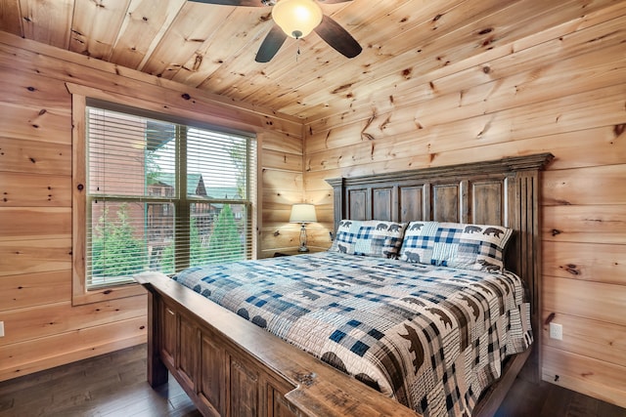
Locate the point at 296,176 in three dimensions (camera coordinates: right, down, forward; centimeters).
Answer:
(-22, -43, 390)

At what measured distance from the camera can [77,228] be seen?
2309 mm

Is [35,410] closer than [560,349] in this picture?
Yes

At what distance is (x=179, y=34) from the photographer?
2.10m

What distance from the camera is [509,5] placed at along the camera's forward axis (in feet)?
5.93

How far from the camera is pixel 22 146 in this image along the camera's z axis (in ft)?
6.95

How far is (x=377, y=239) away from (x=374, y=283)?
3.39ft

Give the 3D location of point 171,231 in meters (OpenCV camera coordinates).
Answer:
(-1.38, 0.23, 2.83)

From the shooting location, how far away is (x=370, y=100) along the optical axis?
3211 mm

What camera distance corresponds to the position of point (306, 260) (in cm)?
242

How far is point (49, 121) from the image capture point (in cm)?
222

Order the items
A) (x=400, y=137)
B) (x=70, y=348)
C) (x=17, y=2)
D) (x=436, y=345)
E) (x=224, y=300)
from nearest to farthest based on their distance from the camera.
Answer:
1. (x=436, y=345)
2. (x=224, y=300)
3. (x=17, y=2)
4. (x=70, y=348)
5. (x=400, y=137)

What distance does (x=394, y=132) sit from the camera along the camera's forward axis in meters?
3.02

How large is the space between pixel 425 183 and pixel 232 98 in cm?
224

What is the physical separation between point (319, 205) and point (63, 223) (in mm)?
2533

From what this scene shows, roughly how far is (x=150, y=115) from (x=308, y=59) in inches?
60.9

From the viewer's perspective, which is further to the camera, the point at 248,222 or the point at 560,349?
the point at 248,222

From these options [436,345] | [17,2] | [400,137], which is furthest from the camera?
[400,137]

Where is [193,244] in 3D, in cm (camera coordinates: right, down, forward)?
(-122, 37, 296)

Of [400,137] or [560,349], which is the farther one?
[400,137]

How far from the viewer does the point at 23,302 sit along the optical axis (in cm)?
211

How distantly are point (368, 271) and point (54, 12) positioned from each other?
265 centimetres

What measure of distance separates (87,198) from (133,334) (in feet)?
4.05
